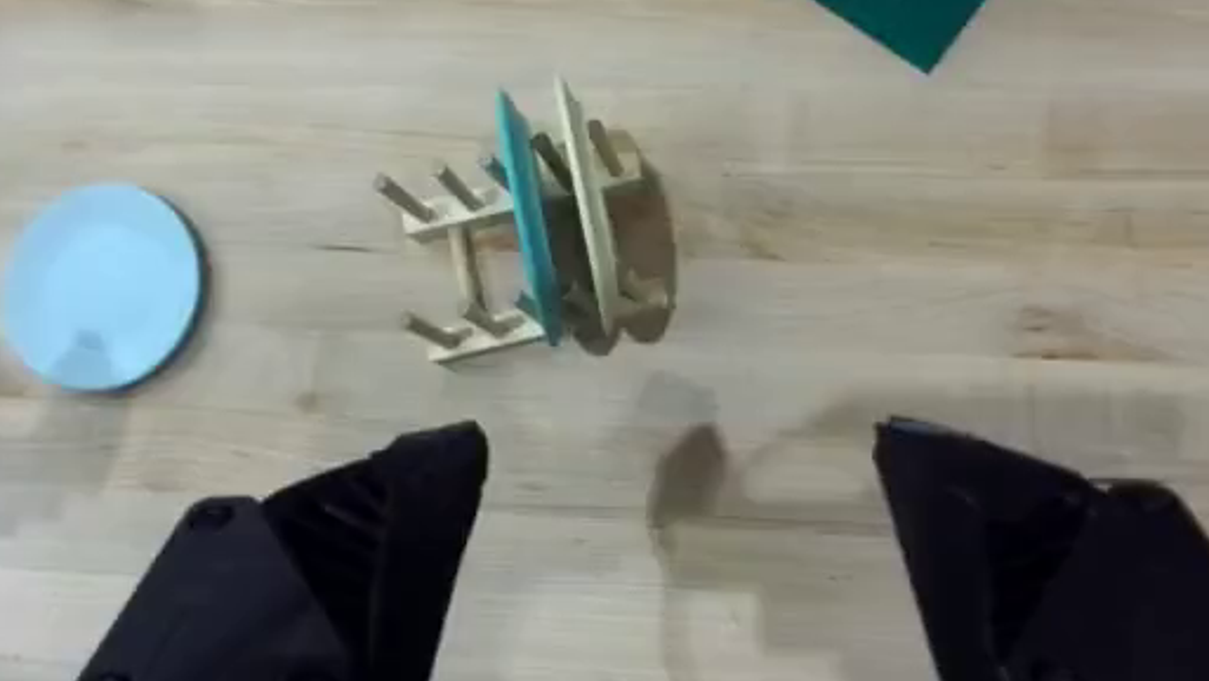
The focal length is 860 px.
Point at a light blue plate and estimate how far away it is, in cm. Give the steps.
Position in the image: (102, 298)
Endpoints: (101, 187), (101, 389)
Span in pixels = 389 - 187 = 202 px
Physical span ~ 11.4 cm
Depth = focal length * physical span / span in pixels = 860 * 11.4 / 202 = 48.5 cm
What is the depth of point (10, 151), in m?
0.494
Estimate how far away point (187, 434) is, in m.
0.465
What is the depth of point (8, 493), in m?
0.472
